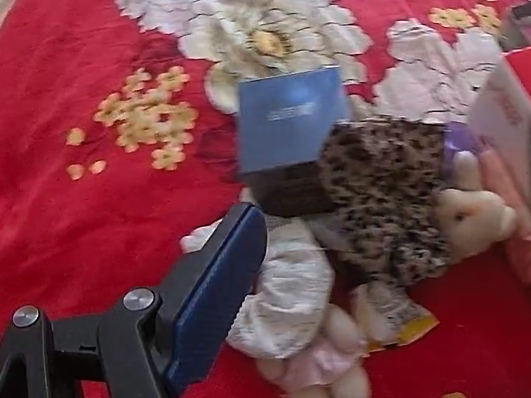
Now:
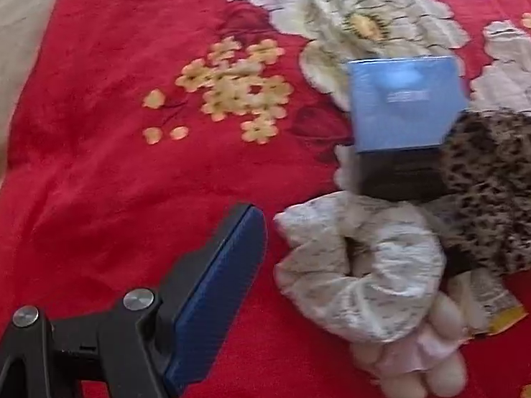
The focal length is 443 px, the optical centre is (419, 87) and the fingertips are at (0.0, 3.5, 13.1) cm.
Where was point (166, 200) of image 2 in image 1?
[90, 232]
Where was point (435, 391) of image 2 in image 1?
out of view
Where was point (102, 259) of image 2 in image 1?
[40, 293]
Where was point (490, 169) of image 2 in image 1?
[373, 180]
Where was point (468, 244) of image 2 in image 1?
[358, 257]
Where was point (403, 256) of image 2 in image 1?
[290, 273]
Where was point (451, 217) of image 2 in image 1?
[342, 230]
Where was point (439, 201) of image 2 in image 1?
[333, 214]
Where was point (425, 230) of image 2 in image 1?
[312, 245]
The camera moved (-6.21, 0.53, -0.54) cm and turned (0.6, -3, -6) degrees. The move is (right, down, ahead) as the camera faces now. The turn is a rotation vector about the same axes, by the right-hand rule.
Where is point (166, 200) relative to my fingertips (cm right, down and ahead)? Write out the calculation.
Same point in image 1: (90, 232)
Lens distortion: too large to triangulate
Depth by eye ≈ 25.3 cm
Right of the camera ≈ -16.9 cm
Down from the camera ≈ 7.5 cm
Offset = (right, down, depth) − fingertips = (-16.9, 7.5, 25.3) − (0.0, 3.5, 13.1) = (-16.9, 4.0, 12.2) cm
Between the fingers? no
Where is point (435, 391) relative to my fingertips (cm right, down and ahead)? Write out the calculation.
Same point in image 1: out of view, so can't triangulate
Depth by eye ≈ 20.6 cm
Right of the camera ≈ 0.9 cm
Down from the camera ≈ 17.1 cm
Offset = (right, down, depth) − fingertips = (0.9, 17.1, 20.6) − (0.0, 3.5, 13.1) = (0.9, 13.6, 7.5) cm
Between the fingers? no
